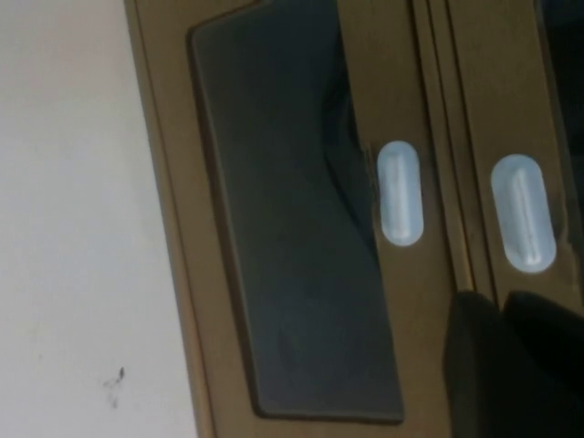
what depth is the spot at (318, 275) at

23.5 cm

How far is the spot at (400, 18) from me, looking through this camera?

20.0 cm

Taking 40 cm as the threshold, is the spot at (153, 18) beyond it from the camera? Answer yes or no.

no

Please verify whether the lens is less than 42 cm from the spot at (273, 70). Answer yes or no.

yes

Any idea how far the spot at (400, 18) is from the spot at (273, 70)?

5.8 cm

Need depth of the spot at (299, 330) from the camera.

24.3 cm

